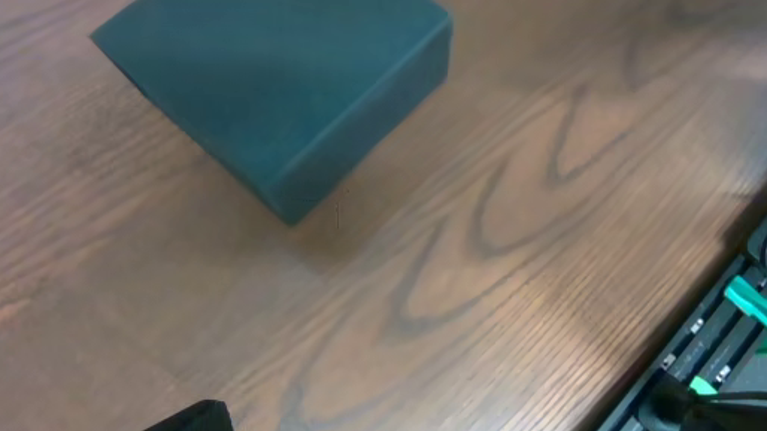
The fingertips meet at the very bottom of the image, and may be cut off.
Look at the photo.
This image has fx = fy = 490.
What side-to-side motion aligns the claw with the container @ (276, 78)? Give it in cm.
Left 12.7 cm.
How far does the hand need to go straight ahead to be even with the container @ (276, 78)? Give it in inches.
11.9 in.
